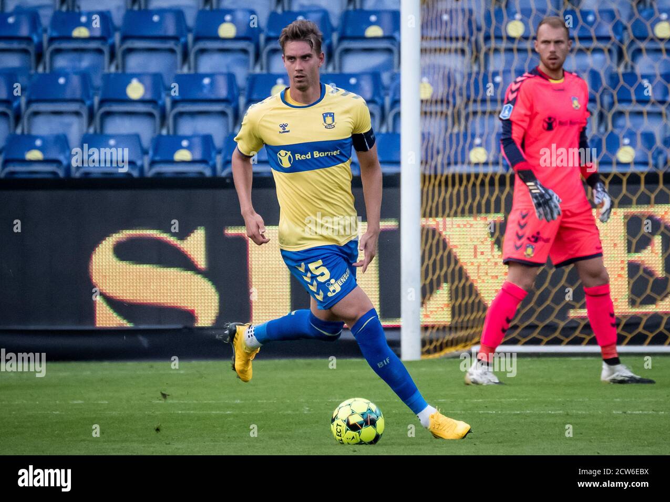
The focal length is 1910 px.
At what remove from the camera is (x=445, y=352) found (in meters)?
14.9

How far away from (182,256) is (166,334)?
649 millimetres

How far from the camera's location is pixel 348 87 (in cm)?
1834

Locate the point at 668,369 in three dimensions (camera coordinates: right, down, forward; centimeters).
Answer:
(226, 80, 1291)

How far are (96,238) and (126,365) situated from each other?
1.02m

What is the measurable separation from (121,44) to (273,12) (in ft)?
5.41

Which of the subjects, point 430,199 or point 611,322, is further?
point 430,199

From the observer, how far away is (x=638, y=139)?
56.3 ft

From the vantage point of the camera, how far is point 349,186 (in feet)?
28.6

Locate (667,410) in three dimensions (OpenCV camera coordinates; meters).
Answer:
(1.60, 0.77, 9.18)

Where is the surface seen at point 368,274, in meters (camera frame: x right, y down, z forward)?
(0.26, 0.19, 14.91)

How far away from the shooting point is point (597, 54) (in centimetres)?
1867

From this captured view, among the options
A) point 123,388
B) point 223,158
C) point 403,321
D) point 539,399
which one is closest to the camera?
point 539,399

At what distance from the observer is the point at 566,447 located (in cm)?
734

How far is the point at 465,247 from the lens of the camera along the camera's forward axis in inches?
575

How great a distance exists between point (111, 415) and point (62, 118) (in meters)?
9.36

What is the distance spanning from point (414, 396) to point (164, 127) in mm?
11428

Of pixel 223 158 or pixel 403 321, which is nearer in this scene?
pixel 403 321

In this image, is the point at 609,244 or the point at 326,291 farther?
the point at 609,244

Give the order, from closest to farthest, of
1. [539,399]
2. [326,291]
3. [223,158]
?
[326,291] → [539,399] → [223,158]

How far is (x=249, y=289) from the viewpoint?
48.7 feet

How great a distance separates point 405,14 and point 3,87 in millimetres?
5900

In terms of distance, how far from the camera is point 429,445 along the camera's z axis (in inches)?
302
